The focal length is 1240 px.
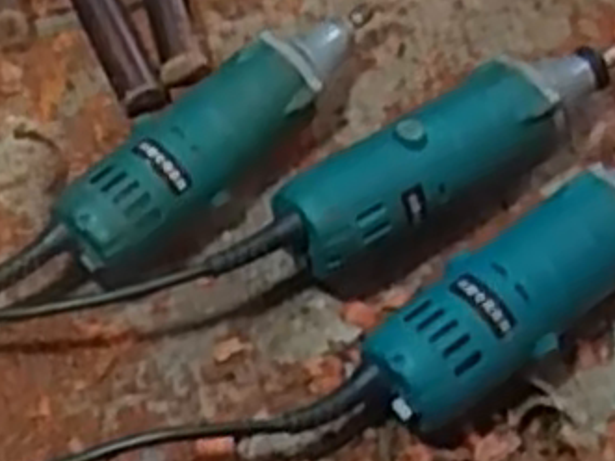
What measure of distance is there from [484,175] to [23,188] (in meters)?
0.240

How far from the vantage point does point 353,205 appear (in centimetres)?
58.7

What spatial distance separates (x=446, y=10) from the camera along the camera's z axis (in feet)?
2.350

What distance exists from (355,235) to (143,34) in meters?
0.202

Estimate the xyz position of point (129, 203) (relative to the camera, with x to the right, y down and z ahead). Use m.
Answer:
(-0.085, -0.013, 0.586)

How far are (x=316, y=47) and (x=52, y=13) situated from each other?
16.0 centimetres

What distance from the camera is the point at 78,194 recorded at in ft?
1.907

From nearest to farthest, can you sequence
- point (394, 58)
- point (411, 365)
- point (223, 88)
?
point (411, 365) → point (223, 88) → point (394, 58)

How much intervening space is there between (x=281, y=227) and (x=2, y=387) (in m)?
0.155

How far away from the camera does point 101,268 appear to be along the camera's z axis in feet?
1.913

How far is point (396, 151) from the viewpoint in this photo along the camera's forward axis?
59.6cm

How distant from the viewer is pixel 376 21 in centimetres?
70.6

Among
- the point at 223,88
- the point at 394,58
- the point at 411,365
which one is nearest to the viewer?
the point at 411,365

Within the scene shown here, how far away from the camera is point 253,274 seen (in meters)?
0.623

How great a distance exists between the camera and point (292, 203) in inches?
23.04

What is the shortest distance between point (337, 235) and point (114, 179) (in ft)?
0.359

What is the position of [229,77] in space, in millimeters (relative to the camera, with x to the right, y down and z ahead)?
(-40, -78, 625)

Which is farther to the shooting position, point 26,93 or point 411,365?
point 26,93

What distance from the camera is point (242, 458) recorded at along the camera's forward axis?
57.7 cm

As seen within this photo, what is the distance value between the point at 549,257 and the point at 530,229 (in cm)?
1.6

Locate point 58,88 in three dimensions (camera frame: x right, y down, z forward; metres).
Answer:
(-0.139, -0.079, 0.678)

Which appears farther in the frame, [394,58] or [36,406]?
[394,58]
